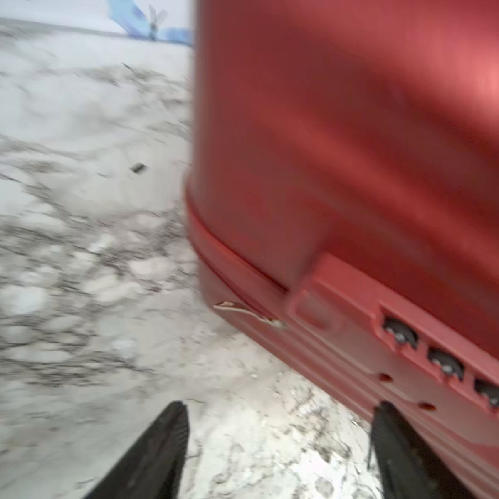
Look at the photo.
How far do I need to slide sideways to line up with the three-dial lock at (443, 363)? Roughly is fine.
Answer: right 7 centimetres
How far does the TCP still need to travel forward to reach the level of the three-dial lock at (443, 363)? Roughly is fine.
Answer: approximately 2 centimetres
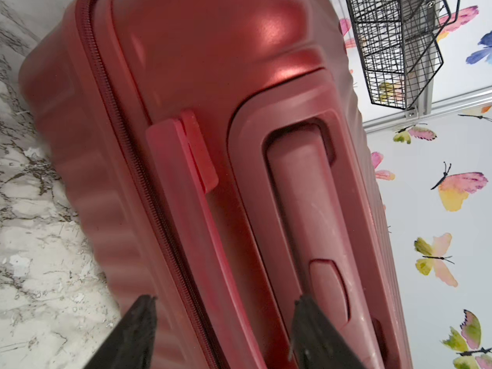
How far do I need to slide sideways to line up with the zippers at (123, 130)? Roughly is fine.
Answer: left 6 centimetres
How far does the TCP still need to travel forward to reach the level of the zippers at (123, 130)? Roughly is fine.
Answer: approximately 8 centimetres
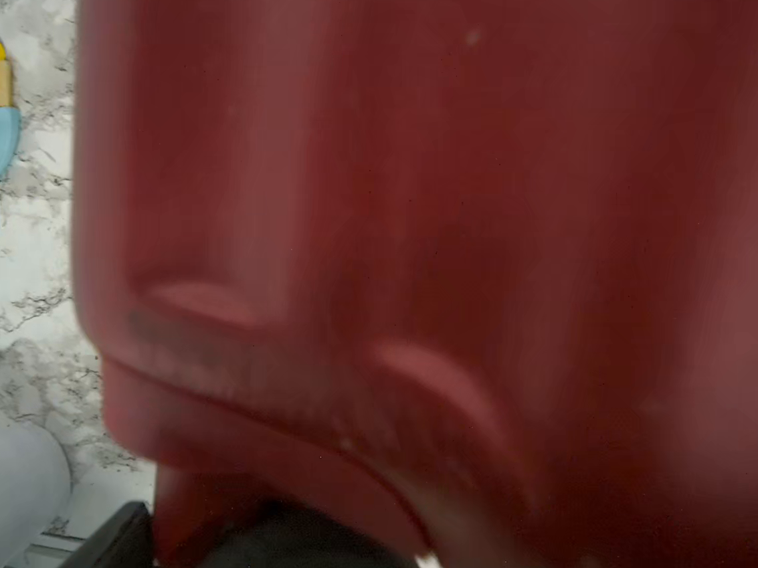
How far do I need to slide sideways to line up with the white pot at (1, 498)? Roughly is fine.
Answer: left 28 centimetres
How far does the TCP still need to travel forward to reach the level of the white pot at (1, 498)? Roughly is fine.
Answer: approximately 19 centimetres
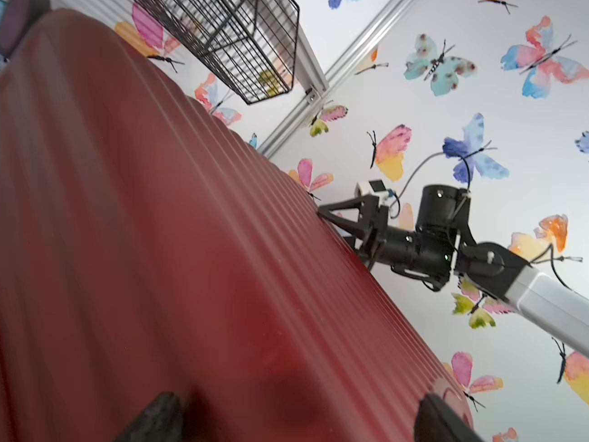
How far do I need to slide sideways to line up with the suitcase at (102, 258)? Roughly is fine.
Answer: left 8 centimetres
How far does the TCP still need to travel forward to reach the level of the suitcase at (102, 258)? Roughly is fine.
Answer: approximately 4 centimetres
